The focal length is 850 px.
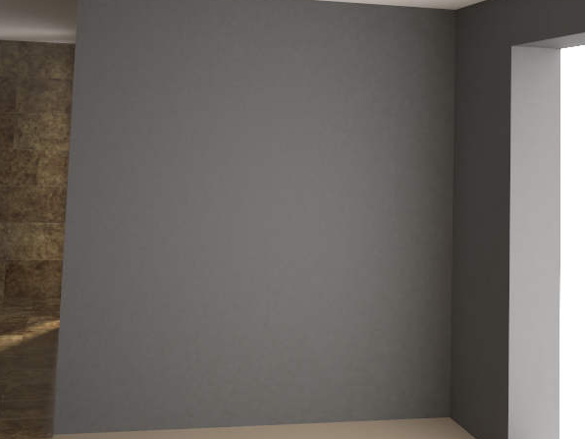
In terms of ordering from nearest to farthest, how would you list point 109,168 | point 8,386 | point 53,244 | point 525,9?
point 525,9 < point 109,168 < point 8,386 < point 53,244

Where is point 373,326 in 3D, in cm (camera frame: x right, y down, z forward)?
(49, 62, 533)

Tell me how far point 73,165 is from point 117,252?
1.82 ft

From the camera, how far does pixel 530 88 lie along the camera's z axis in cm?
460

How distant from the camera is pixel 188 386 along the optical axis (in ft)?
16.8

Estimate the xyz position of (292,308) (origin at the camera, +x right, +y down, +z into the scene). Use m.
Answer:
(0.00, 0.51, 5.21)

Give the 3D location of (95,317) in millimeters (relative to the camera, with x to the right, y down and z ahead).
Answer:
(-1102, 533, 4949)

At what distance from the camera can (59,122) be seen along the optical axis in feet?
27.7

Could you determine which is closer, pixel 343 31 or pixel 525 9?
pixel 525 9

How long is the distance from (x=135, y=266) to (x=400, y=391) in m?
1.77

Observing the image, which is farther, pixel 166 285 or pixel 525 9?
pixel 166 285

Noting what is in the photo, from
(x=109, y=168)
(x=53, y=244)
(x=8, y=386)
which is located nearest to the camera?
(x=109, y=168)

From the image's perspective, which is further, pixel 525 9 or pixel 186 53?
pixel 186 53

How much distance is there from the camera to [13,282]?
28.0 feet

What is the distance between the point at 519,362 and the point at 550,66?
62.7 inches

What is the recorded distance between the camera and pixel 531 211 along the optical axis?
467 cm

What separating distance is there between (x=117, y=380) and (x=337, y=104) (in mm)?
2013

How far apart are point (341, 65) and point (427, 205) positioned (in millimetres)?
1021

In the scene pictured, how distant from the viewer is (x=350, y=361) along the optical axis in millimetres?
5320

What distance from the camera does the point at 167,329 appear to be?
5.05m

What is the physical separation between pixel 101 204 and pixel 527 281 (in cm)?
238

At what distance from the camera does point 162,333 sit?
5.04 meters

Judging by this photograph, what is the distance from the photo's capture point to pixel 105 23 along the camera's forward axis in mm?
4769
